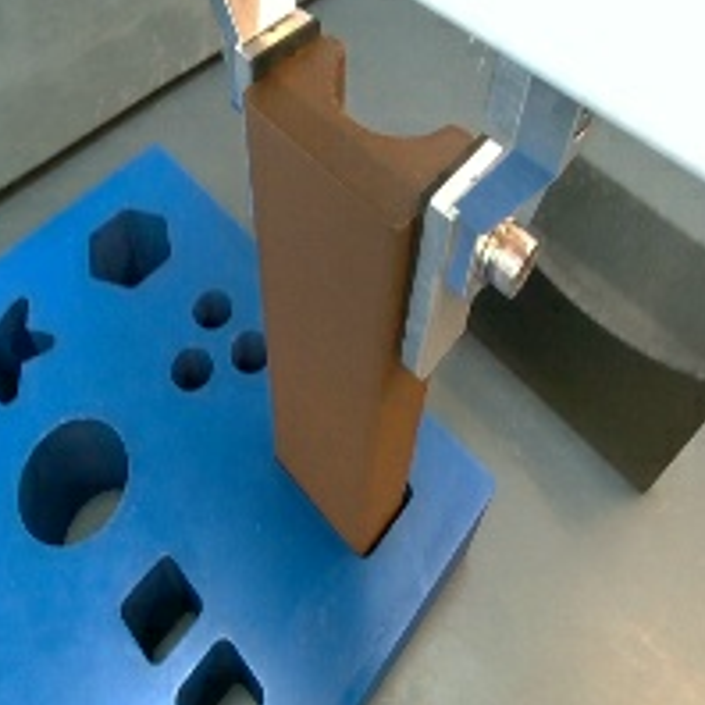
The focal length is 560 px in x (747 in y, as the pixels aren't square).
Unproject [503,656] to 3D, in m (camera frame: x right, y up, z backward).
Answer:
(0.065, -0.099, -0.241)

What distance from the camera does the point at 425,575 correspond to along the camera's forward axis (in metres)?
0.20

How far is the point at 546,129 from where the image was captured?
0.10 meters

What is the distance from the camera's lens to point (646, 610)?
25.6 centimetres

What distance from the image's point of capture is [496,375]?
311mm

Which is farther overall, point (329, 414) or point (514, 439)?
point (514, 439)

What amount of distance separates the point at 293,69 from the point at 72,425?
15.5 centimetres

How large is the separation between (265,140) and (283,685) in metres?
0.13

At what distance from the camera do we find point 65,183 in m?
0.37

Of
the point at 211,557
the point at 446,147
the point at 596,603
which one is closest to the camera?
the point at 446,147

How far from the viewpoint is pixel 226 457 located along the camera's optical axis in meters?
0.22

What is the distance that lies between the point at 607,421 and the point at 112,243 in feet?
0.85

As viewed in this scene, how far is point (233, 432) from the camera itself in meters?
0.23

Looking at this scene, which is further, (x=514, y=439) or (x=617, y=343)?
(x=514, y=439)

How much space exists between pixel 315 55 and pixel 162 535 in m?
0.14

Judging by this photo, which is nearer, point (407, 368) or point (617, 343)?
point (407, 368)

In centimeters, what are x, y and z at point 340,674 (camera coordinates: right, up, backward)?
(-0.4, -8.2, -18.7)

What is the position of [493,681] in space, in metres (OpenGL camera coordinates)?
(0.059, -0.105, -0.236)

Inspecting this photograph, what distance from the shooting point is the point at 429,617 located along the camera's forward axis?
247 mm

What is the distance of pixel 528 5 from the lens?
7.6 centimetres

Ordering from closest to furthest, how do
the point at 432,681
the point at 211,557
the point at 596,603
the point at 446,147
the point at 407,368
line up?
the point at 446,147, the point at 407,368, the point at 211,557, the point at 432,681, the point at 596,603

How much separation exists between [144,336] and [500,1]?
20.4 cm

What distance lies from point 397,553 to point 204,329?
127 millimetres
